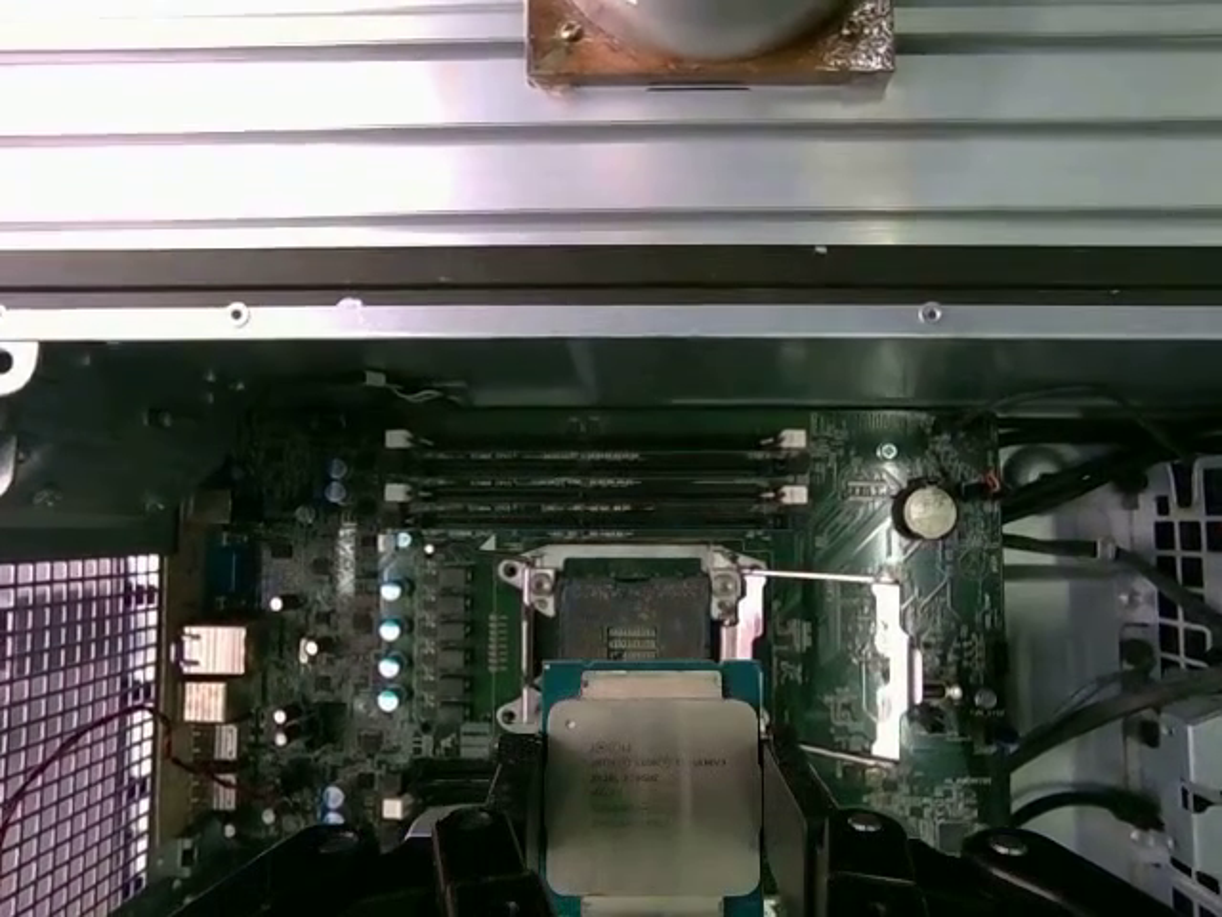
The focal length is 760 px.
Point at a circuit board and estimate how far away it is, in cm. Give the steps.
Location: (379, 543)
Opposite edges: (235, 616), (1002, 631)
Span in the image = √((1002 - 235)² + (631 - 616)²) = 767 px
Physical span ≈ 29.2 cm
Depth = focal length · physical span / span in the image = 760 · 29.2 / 767 = 28.9 cm
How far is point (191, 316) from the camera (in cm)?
15.1
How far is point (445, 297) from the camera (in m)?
0.15
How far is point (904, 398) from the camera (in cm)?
28.1
